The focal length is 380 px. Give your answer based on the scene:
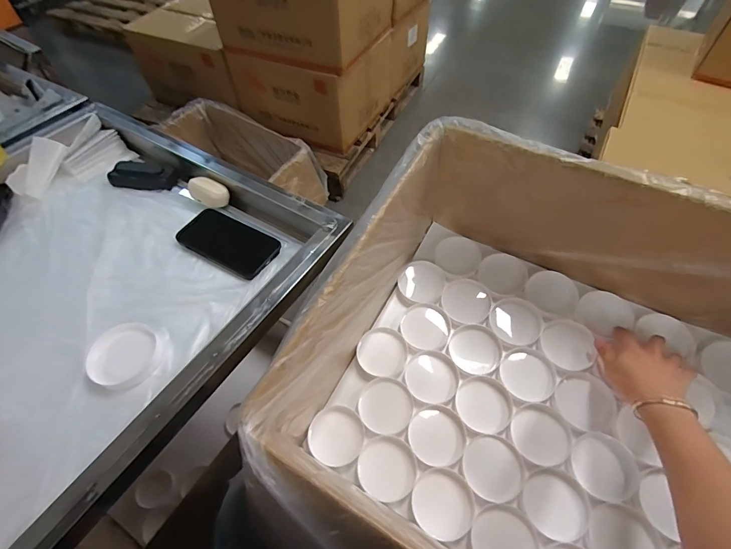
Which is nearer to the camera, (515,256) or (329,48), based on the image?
(515,256)

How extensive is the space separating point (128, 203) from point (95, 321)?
221mm

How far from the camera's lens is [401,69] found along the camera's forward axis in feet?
6.111

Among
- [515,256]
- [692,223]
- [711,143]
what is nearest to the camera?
[692,223]

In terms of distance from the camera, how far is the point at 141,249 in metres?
0.556

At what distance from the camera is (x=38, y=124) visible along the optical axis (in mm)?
717

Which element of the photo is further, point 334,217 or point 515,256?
point 515,256

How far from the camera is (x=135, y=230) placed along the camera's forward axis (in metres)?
0.577

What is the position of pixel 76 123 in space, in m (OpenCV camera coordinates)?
(-0.539, -0.282, 0.708)

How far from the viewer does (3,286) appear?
524 millimetres

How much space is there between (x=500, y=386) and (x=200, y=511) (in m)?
0.580

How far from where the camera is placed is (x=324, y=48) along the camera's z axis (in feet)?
4.351

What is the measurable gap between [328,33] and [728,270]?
1.278m

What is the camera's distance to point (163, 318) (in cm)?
49.0

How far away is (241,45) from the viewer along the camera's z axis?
1469 mm

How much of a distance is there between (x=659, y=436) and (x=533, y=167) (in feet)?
1.092

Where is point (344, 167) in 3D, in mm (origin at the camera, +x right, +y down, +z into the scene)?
(-90, -452, 1602)

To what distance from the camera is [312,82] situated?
56.74 inches

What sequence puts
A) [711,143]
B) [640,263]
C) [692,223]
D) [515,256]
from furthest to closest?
[711,143] > [515,256] > [640,263] > [692,223]

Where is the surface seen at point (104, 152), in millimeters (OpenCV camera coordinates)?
(-485, -227, 705)

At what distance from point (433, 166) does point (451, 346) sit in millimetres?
271

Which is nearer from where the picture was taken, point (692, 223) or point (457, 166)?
point (692, 223)

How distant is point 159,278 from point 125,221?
14.0cm
